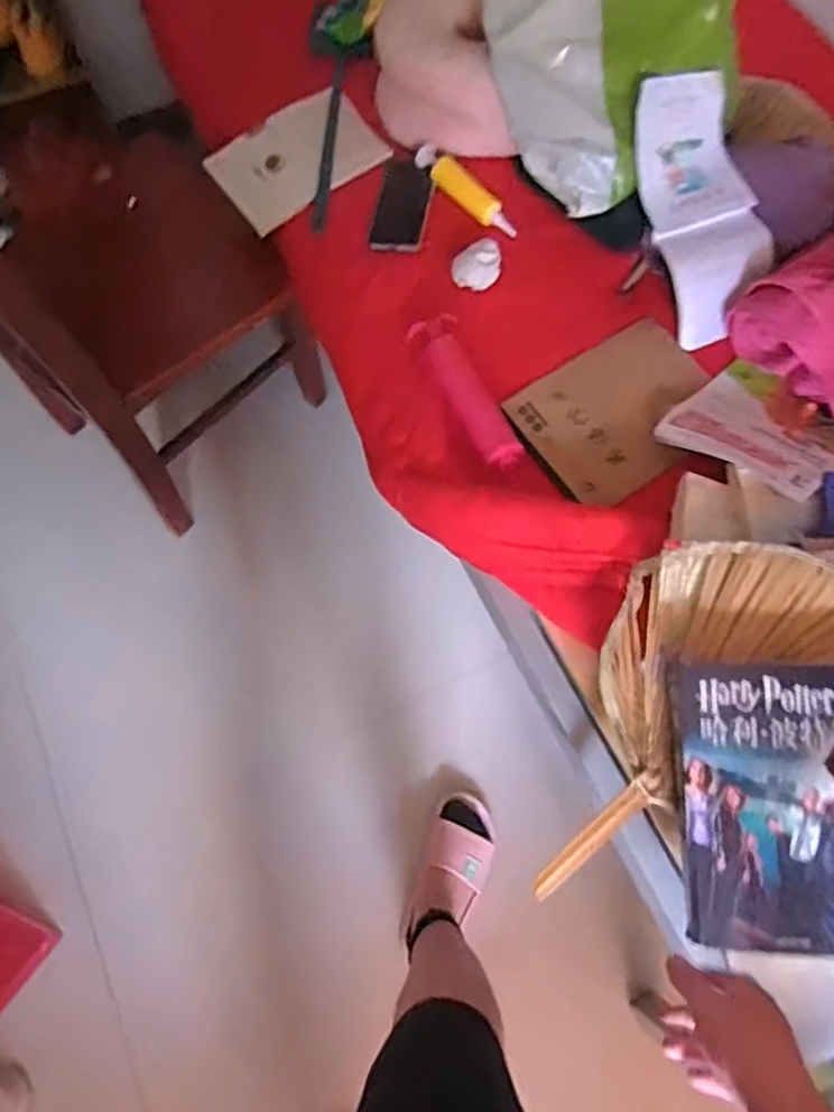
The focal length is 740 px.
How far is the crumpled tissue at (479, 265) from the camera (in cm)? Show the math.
Edge pixels: (480, 239), (480, 292)
Real size parallel to the image plane ≈ 6.9 cm
Size in pixels = 292 − 239 = 53 px
Distance from the camera = focal length × real size ÷ size in pixels = 740 × 6.9 ÷ 53 = 96.3 cm
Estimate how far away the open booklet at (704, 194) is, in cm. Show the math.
Edge pixels: (652, 77), (723, 340)
Real size parallel to the image plane ≈ 33.3 cm
Size in pixels = √((723 − 652)² + (340 − 77)²) = 272 px
Distance from the camera = focal length × real size ÷ size in pixels = 740 × 33.3 ÷ 272 = 90.6 cm
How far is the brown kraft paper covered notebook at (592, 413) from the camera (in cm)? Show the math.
Edge pixels: (542, 466), (694, 360)
Real size parallel to the image plane ≈ 22.3 cm
Size in pixels = √((694 − 542)² + (466 − 360)²) = 185 px
Distance from the camera = focal length × real size ÷ size in pixels = 740 × 22.3 ÷ 185 = 89.2 cm
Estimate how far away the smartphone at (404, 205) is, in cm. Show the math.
Edge pixels: (412, 159), (389, 251)
Real size parallel to the image plane ≈ 13.0 cm
Size in pixels = √((412 − 389)² + (251 − 159)²) = 95 px
Distance from the camera = focal length × real size ÷ size in pixels = 740 × 13.0 ÷ 95 = 101.3 cm
